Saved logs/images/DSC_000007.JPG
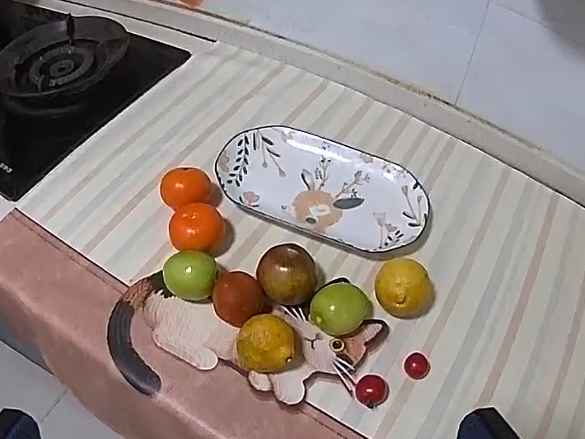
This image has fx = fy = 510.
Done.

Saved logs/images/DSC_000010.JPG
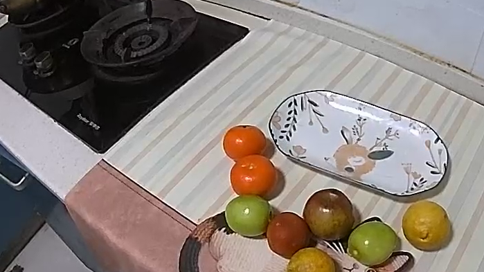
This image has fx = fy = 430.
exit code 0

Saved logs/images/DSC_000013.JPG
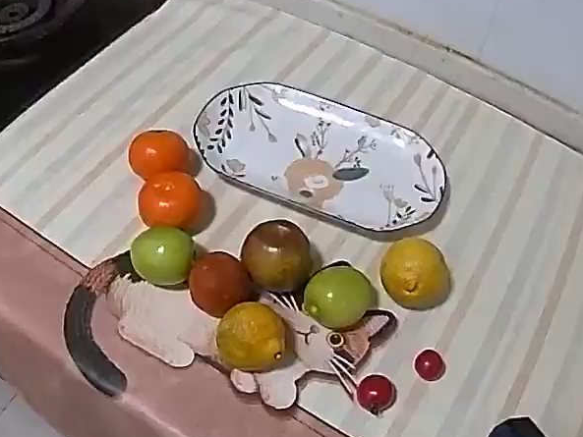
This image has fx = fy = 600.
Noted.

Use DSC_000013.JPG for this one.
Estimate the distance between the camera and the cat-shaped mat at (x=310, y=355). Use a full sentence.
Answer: From the look of it, the cat-shaped mat at (x=310, y=355) is 0.532 m from the camera.
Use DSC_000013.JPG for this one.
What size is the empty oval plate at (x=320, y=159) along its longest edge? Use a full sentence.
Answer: At its longest, the empty oval plate at (x=320, y=159) measures roughly 0.286 m.
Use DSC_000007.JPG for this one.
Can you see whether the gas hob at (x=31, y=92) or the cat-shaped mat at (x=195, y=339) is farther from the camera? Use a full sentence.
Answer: Of the gas hob at (x=31, y=92) and the cat-shaped mat at (x=195, y=339), the one farther from the camera is the gas hob.
